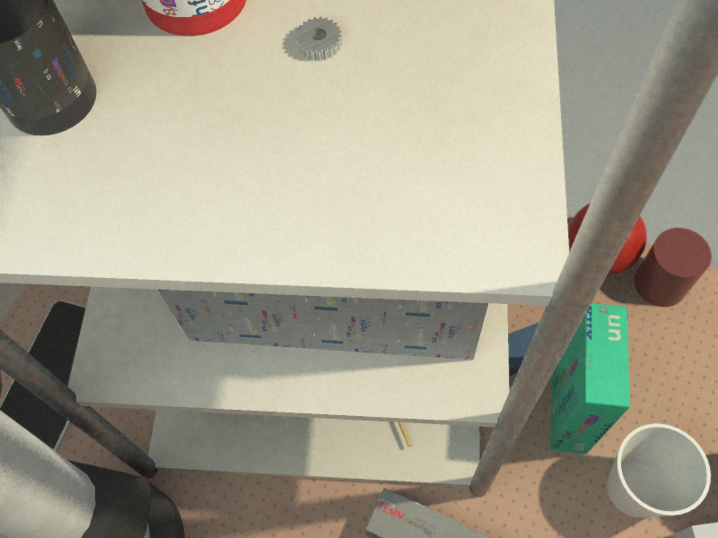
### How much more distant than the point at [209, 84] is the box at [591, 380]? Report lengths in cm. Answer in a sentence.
From the camera, the box at [591, 380] is more distant than the point at [209, 84] by 21.6 cm.

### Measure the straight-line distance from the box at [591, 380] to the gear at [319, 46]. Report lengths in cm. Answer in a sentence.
The actual distance between the box at [591, 380] and the gear at [319, 46] is close to 37.0 cm.

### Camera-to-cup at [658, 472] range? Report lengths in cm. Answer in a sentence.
Along the camera's viewing axis, the cup at [658, 472] is 76.7 cm out.

